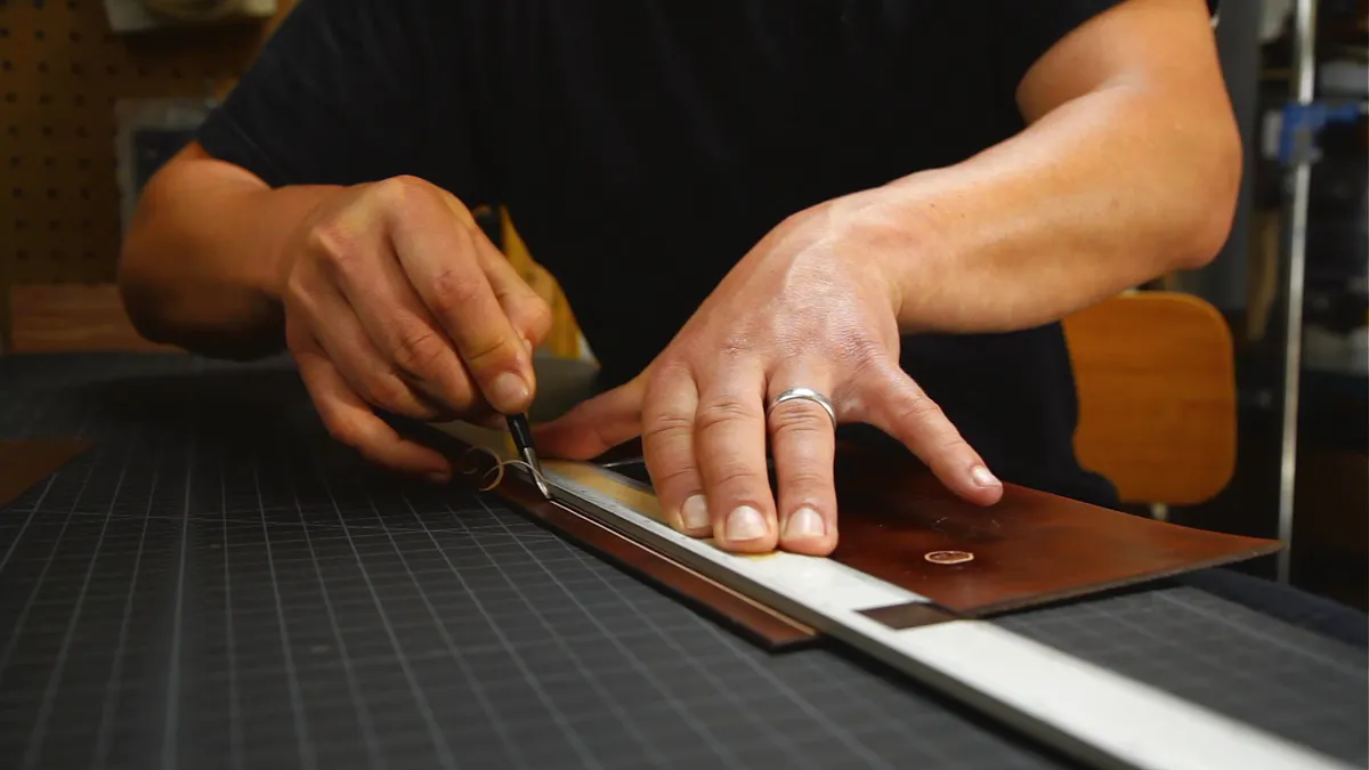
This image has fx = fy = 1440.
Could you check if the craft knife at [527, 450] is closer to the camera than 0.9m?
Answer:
Yes.
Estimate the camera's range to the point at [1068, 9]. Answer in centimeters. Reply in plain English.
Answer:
Looking through the camera, the point at [1068, 9] is about 74.0cm away.
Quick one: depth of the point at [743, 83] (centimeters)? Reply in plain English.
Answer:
From the lens, the point at [743, 83] is about 87.9cm away.
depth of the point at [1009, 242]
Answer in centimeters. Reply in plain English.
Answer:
From where the picture was taken, the point at [1009, 242] is about 64.7cm away.
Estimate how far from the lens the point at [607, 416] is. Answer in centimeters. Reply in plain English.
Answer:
Measured from the camera, the point at [607, 416] is 64.3cm away.
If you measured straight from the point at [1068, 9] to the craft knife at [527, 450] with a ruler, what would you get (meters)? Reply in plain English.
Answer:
Measured in 3D, the distance from the point at [1068, 9] to the craft knife at [527, 450] is 0.364m.
